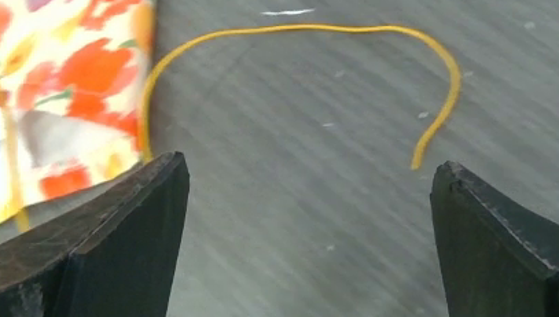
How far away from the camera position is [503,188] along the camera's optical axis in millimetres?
245

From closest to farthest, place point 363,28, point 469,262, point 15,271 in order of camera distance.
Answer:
1. point 15,271
2. point 469,262
3. point 363,28

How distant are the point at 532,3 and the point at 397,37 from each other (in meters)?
0.063

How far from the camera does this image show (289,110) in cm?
27.6

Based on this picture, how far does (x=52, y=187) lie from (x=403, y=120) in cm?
16.6

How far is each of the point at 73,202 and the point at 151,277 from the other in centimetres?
18.0

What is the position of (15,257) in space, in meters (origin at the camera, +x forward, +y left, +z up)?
(0.090, 0.038, -0.014)

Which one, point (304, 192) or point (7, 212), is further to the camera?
point (7, 212)

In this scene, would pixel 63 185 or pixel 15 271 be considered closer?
pixel 15 271

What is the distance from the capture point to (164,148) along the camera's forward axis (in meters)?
0.287

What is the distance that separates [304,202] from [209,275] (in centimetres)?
5.2

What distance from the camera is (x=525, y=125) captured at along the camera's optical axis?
0.813ft

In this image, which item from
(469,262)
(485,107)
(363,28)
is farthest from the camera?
(363,28)

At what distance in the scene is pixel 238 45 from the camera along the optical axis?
28.9cm

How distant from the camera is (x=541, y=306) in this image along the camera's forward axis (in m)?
0.078

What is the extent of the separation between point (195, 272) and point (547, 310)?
8.25 inches

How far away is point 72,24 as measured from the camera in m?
0.293

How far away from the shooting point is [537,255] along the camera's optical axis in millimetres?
86

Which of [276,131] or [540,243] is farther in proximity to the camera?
[276,131]

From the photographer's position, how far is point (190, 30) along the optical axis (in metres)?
0.297

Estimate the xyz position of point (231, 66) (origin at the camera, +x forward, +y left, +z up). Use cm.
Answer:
(28.7, 2.3, 4.5)

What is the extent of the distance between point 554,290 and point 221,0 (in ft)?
0.822

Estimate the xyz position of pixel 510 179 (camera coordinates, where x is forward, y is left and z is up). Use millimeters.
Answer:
(245, -97, -9)
